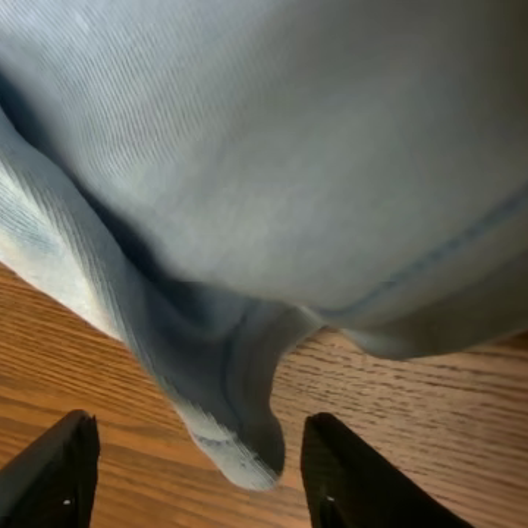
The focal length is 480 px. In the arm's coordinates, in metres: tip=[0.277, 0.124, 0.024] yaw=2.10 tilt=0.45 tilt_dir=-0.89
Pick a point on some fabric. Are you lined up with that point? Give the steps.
Fabric: pixel (276, 109)
Going straight down, the gripper lands at: (205, 423)
Gap right in the picture ≈ 0.002 m
Gap up in the picture ≈ 0.059 m
Picture right, in the arm's axes = (cos(yaw), sin(yaw)) = (cos(2.10), sin(2.10)) = (-0.505, 0.863)
Picture up, in the arm's axes = (-sin(yaw), cos(yaw)) = (-0.863, -0.505)
Move = gap right × picture right + gap up × picture up = 0.002 × (-0.505, 0.863) + 0.059 × (-0.863, -0.505) = (-0.052, -0.028) m
New position = tip + move = (0.277, 0.124) + (-0.052, -0.028) = (0.225, 0.096) m
Distance to move = √((-0.052)² + (-0.028)²) = 0.059 m
Lined up (within 0.02 m)? 0.059 ≥ 0.02, so no
